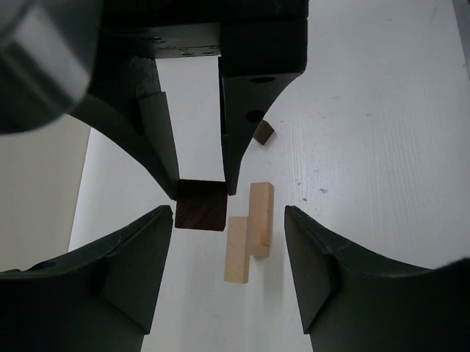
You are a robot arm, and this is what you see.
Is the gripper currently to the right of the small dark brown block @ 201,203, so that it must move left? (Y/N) Y
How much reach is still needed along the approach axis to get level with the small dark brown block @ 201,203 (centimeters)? 1.5cm
